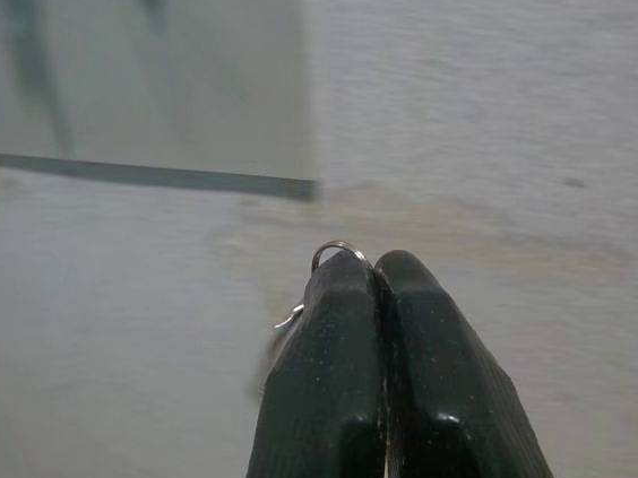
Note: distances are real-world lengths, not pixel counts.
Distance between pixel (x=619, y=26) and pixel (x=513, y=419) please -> Approx. 12.1 centimetres.
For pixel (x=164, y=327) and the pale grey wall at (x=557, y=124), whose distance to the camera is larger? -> Pixel (x=164, y=327).
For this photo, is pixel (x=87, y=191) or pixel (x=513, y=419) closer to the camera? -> Pixel (x=513, y=419).
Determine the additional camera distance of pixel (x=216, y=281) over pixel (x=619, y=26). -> Approx. 11.0 centimetres.
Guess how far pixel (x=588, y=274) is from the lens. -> Approx. 16.1 centimetres.
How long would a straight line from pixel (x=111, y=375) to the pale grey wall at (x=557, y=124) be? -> Approx. 31.1 centimetres.
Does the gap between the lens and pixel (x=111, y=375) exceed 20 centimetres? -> Yes.
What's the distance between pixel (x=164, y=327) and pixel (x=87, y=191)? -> Approx. 8.7 centimetres.
